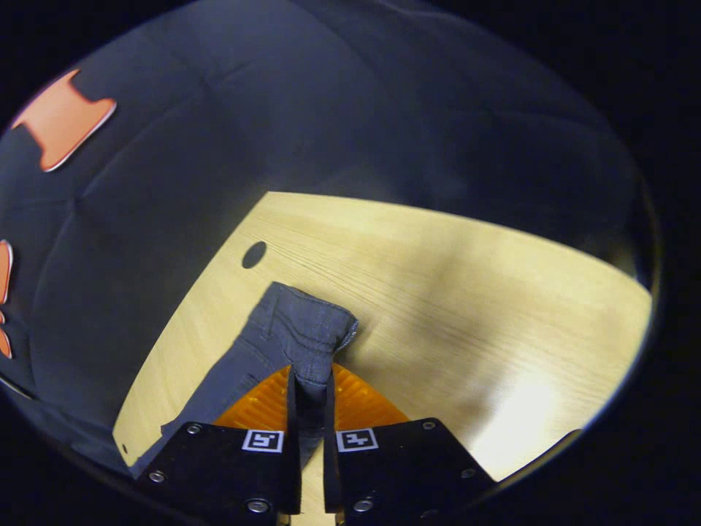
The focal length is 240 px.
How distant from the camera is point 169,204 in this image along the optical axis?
0.317 m

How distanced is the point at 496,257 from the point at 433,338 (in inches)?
3.69

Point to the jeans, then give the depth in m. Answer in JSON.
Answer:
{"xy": [215, 394], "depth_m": 0.199}

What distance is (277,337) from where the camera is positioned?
0.209 meters

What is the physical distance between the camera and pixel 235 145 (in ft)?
1.227

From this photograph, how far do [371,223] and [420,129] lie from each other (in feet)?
1.190

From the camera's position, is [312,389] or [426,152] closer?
[312,389]

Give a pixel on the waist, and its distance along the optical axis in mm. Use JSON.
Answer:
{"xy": [304, 329], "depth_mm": 194}

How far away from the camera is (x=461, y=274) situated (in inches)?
7.15

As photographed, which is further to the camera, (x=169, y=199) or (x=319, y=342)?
(x=169, y=199)

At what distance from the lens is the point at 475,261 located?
7.13 inches

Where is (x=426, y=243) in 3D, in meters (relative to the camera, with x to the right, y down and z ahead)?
(0.074, -0.021, 0.216)

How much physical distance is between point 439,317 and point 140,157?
0.487 metres

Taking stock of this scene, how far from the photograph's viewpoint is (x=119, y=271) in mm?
265

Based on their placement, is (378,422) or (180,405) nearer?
(378,422)

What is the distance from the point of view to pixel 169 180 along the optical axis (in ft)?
0.971

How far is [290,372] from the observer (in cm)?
12.4

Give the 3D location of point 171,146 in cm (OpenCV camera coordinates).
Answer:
(-29.8, -24.3, 27.0)

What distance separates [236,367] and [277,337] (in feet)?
0.237
